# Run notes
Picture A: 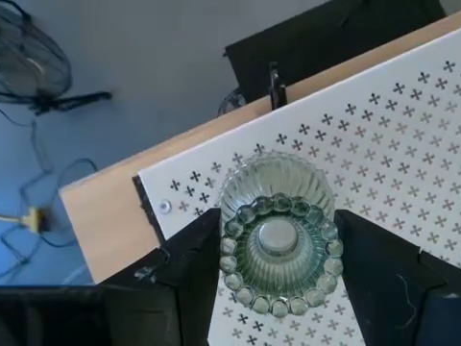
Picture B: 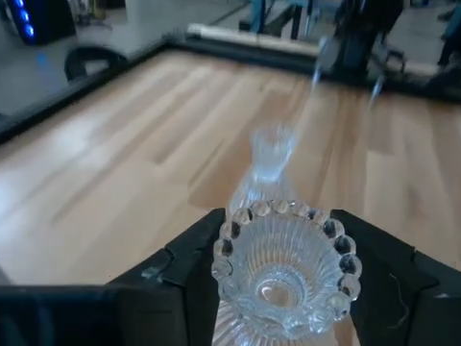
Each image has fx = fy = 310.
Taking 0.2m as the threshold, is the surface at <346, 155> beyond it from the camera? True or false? True.
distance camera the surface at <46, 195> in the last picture 0.321m.
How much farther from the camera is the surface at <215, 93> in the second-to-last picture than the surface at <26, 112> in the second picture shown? 0.762m.
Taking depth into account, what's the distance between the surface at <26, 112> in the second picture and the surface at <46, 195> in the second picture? 0.164m.
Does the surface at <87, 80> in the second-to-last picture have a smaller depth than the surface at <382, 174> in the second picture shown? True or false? False.
